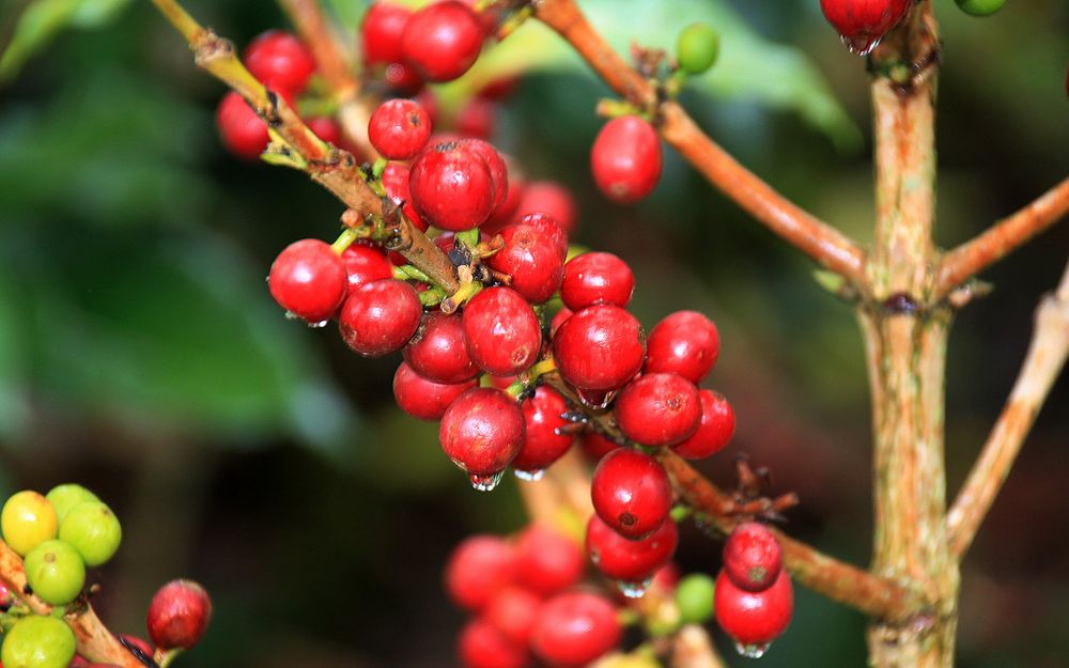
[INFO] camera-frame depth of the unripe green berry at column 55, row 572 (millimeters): 311
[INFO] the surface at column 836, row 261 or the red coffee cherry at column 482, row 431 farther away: surface at column 836, row 261
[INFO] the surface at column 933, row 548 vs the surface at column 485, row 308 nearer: surface at column 485, row 308
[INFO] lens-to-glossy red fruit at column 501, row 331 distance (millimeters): 298
